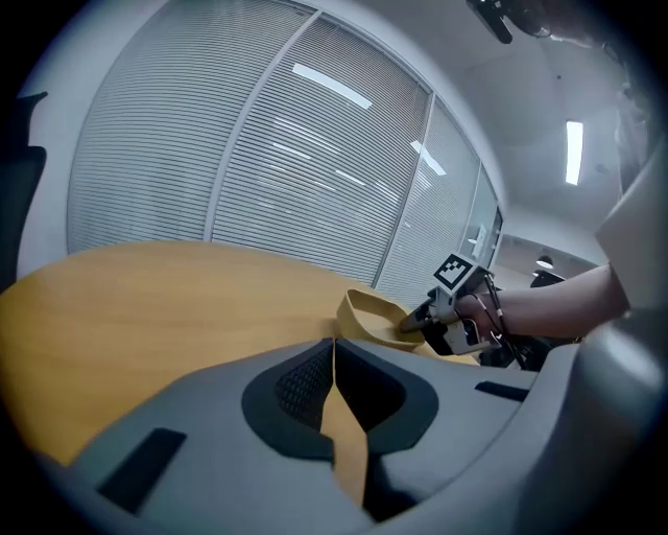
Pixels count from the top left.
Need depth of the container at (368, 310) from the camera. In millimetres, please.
343 mm
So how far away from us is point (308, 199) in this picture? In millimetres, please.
859 mm
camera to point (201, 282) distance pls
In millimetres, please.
300 mm
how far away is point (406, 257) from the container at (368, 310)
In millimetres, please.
1178 mm
